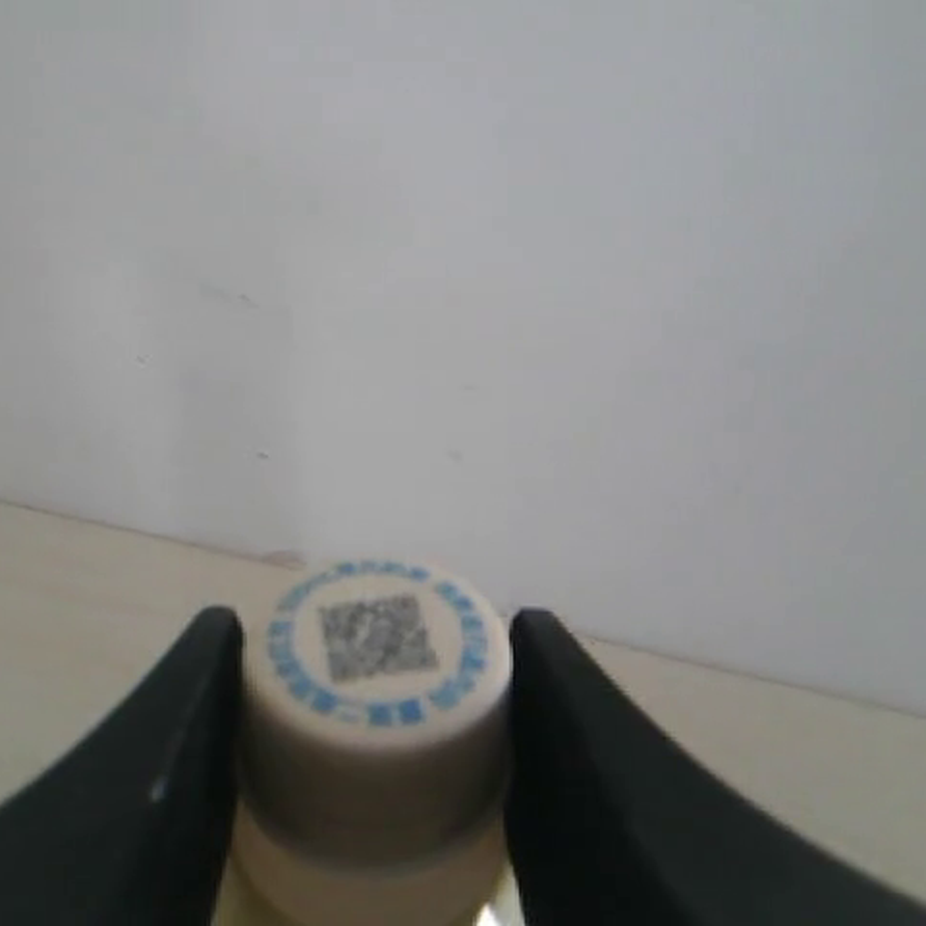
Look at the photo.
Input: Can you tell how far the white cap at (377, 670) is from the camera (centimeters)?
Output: Around 9.6 centimeters.
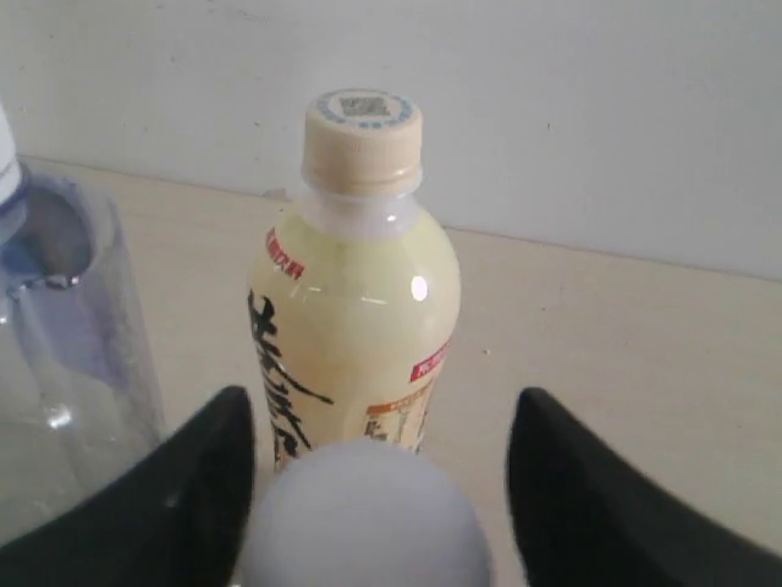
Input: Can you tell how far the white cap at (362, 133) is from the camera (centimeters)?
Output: Around 14.0 centimeters.
